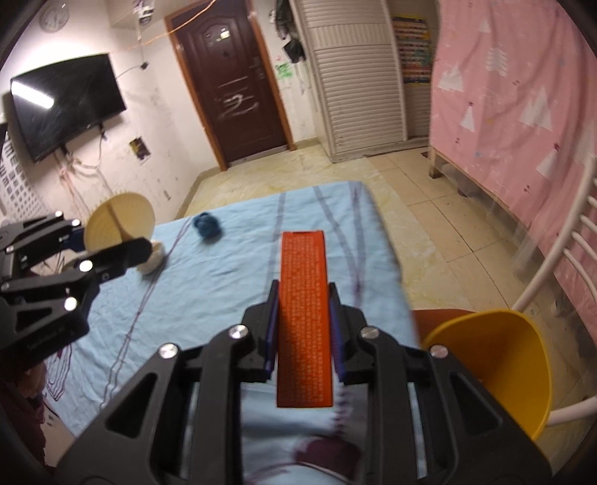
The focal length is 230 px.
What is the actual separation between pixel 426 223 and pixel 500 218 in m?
0.46

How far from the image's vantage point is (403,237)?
1.18m

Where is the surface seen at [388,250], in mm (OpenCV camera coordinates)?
(83, 14, 212)

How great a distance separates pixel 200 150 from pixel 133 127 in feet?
3.29

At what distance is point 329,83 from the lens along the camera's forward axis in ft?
4.93

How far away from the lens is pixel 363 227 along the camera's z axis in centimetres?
23.6

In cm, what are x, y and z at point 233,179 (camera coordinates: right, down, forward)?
(-70.4, -57.5, 224.5)

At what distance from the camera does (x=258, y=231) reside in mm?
273

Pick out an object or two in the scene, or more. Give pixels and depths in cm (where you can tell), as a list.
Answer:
- orange box (303, 313): 9.8 cm
- yellow bin (500, 367)

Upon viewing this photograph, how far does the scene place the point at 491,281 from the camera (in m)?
0.82

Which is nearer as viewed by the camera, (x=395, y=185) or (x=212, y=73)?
(x=395, y=185)

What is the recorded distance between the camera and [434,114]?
117.7 centimetres

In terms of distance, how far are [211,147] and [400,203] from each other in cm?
202.5

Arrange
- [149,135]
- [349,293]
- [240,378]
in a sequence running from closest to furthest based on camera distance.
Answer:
[240,378] → [349,293] → [149,135]

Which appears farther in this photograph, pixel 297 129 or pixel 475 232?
pixel 297 129

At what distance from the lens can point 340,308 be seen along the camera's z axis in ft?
0.31

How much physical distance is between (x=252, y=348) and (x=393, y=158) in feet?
6.79

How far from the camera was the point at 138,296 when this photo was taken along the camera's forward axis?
0.780ft
